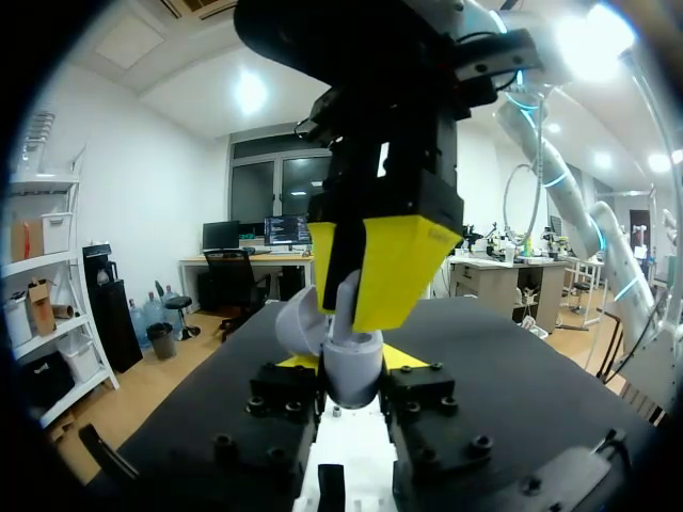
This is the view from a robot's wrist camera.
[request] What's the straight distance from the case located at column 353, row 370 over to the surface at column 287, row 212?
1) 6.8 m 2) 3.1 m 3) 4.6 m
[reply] 2
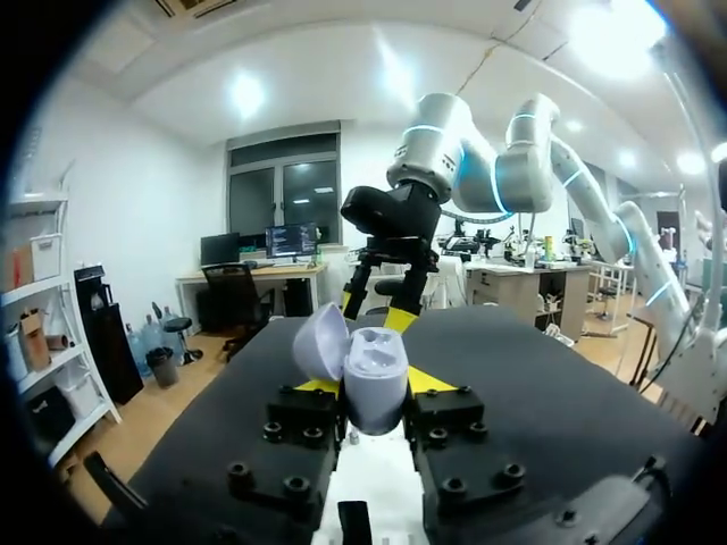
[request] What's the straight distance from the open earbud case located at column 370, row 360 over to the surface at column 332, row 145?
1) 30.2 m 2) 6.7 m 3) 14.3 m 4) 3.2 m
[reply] 4
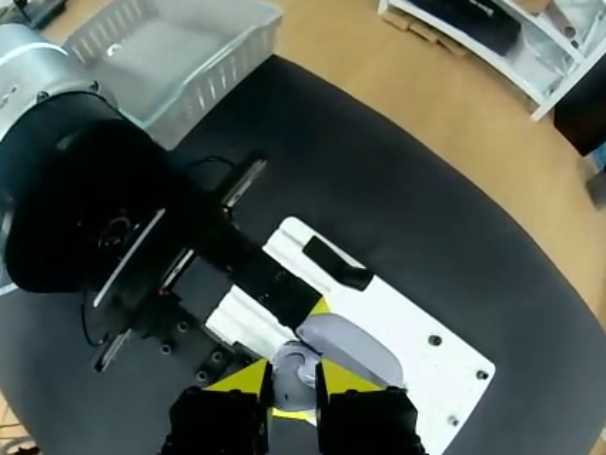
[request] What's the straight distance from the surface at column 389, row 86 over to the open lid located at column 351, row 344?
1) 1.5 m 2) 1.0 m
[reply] 1
